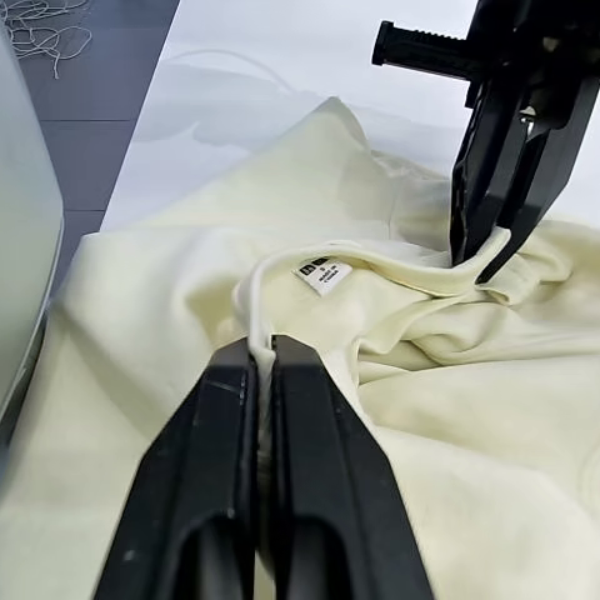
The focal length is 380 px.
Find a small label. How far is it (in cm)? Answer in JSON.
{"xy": [324, 271], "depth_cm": 13.4}
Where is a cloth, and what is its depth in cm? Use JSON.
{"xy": [510, 394], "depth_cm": 11.9}
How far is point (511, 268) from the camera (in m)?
0.149
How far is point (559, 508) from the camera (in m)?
0.109
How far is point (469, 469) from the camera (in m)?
0.108
